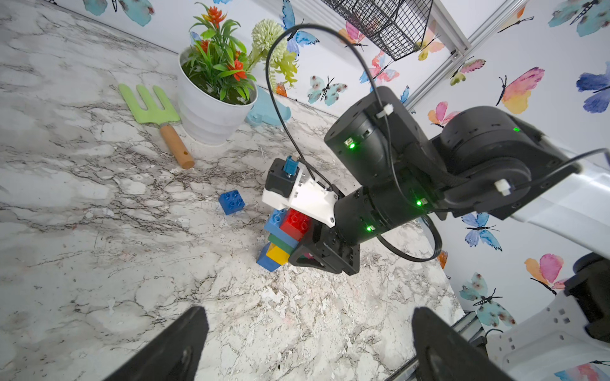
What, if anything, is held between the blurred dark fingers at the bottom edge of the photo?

Nothing visible

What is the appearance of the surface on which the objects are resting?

The objects rest on a pale surface with a grey and brown marble pattern.

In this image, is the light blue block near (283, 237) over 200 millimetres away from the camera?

yes

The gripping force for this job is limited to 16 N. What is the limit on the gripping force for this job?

The gripping force is limited to 16 N.

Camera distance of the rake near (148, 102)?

The rake near (148, 102) appears at a camera distance of 393 millimetres.

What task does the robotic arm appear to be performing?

Handling or stacking toy blocks

